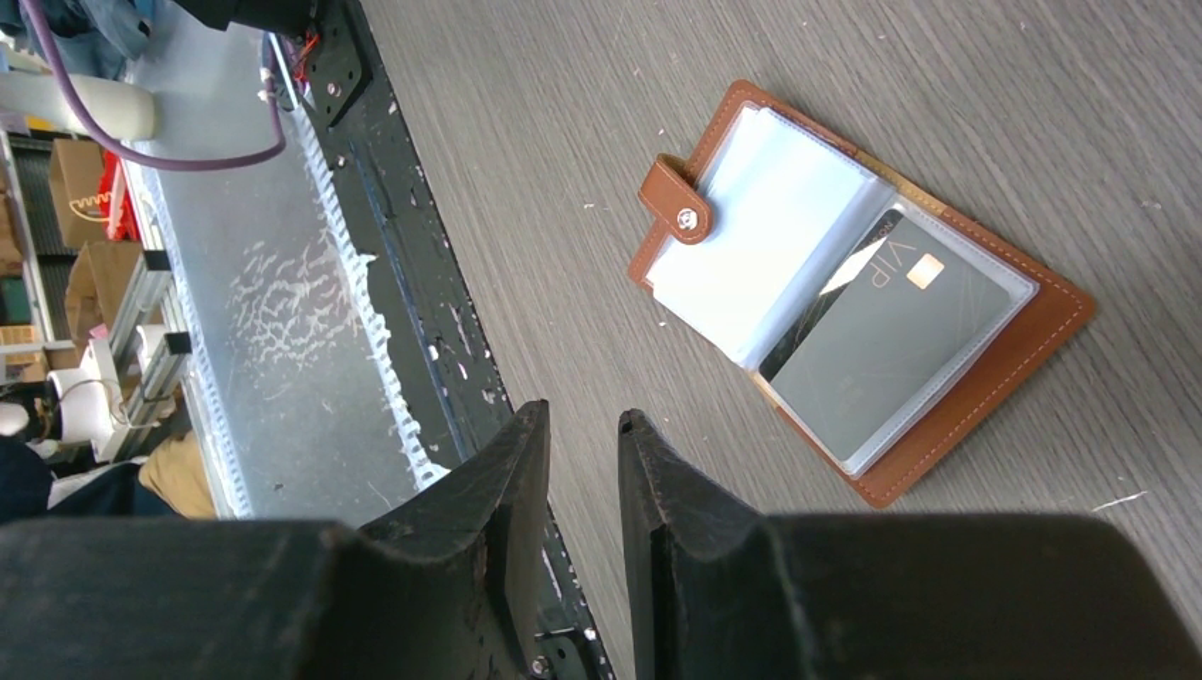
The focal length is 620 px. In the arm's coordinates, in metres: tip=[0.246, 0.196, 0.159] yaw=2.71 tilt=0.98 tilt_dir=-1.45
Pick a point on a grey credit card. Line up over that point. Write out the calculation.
Grey credit card: pixel (895, 322)
Going straight down, the gripper lands at: (786, 367)
Error right in the image ~ 0.042 m
Error up in the image ~ 0.021 m
Image right, in the arm's axes = (cos(yaw), sin(yaw)) = (cos(2.71), sin(2.71)) = (-0.908, 0.418)
Image up, in the arm's axes = (-sin(yaw), cos(yaw)) = (-0.418, -0.908)
Move = error right * image right + error up * image up = 0.042 * (-0.908, 0.418) + 0.021 * (-0.418, -0.908) = (-0.047, -0.002) m
Target = tip + move = (0.246, 0.196) + (-0.047, -0.002) = (0.199, 0.194) m
Length of the move = sqrt((-0.047)**2 + (-0.002)**2) = 0.047 m
Lined up already (within 0.02 m)? 0.047 >= 0.02, so no
